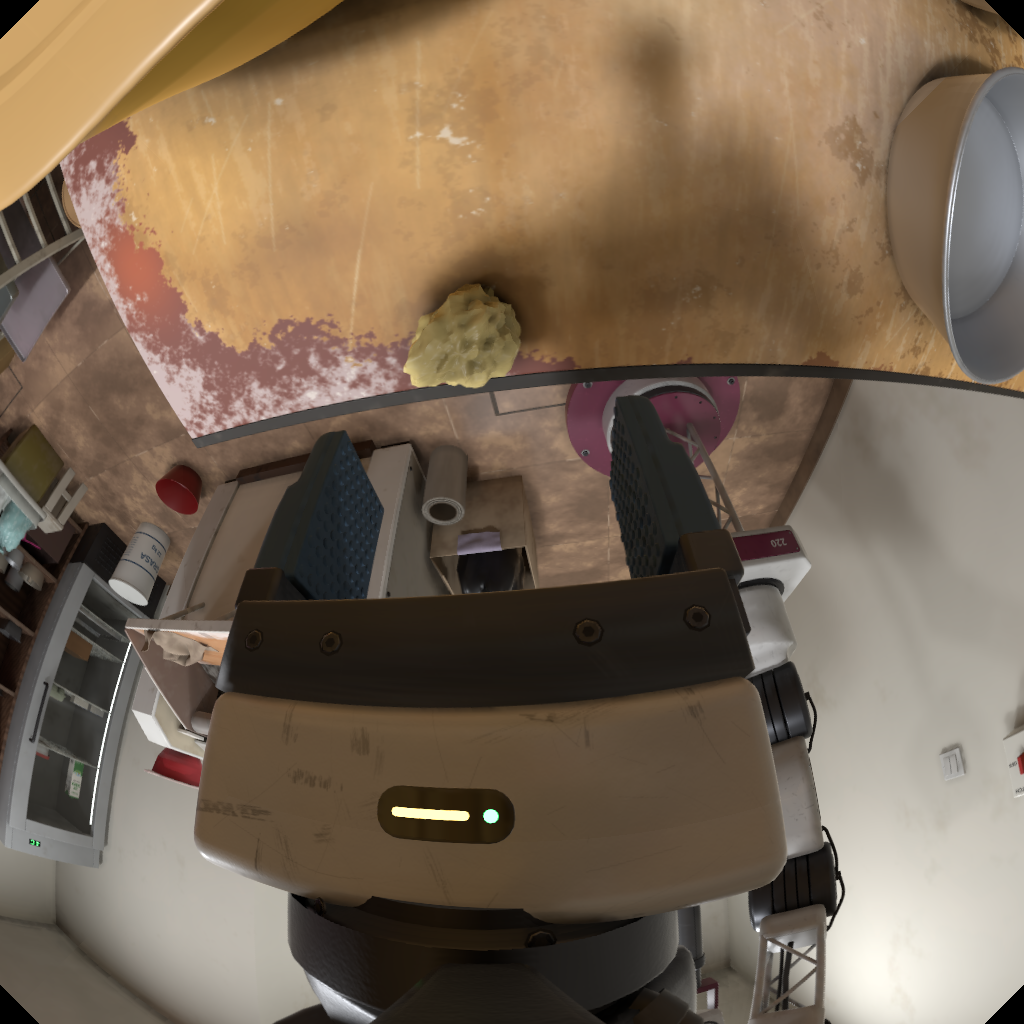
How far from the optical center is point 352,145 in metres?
0.114

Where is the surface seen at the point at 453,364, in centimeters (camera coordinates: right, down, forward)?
(-2.5, -6.4, 17.3)

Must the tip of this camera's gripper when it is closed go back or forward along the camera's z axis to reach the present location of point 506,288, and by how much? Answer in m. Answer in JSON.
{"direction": "forward", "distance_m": 0.041}

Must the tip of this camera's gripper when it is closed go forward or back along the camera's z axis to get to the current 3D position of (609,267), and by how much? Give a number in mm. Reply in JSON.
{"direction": "forward", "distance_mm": 33}

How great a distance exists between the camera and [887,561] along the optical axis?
3.063 ft

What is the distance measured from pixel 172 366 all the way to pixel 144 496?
1.936 m

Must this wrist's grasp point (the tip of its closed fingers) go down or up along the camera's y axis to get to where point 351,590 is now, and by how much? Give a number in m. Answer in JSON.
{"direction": "down", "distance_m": 0.039}

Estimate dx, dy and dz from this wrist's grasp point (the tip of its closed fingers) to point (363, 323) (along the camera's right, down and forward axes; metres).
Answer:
(-0.063, -0.074, 0.050)

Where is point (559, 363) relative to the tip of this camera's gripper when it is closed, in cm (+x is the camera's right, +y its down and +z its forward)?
(3.2, -5.8, 7.2)

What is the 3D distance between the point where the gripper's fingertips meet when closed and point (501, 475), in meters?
1.306

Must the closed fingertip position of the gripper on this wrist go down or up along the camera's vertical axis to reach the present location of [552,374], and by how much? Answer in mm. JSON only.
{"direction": "up", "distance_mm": 54}

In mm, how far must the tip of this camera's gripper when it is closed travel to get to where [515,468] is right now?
1285

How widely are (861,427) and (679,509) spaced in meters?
1.465

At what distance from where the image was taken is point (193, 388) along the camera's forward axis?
193mm

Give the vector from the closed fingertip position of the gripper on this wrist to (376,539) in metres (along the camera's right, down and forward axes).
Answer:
(-0.037, 0.026, 0.006)

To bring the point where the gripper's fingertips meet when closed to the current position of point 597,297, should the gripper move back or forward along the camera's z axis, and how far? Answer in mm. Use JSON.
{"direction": "forward", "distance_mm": 45}

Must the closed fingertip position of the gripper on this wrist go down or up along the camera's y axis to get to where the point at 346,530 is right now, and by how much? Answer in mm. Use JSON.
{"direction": "down", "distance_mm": 22}

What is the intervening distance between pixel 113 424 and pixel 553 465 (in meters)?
1.748

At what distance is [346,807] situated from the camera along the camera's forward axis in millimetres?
46

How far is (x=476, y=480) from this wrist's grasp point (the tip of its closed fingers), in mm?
1323
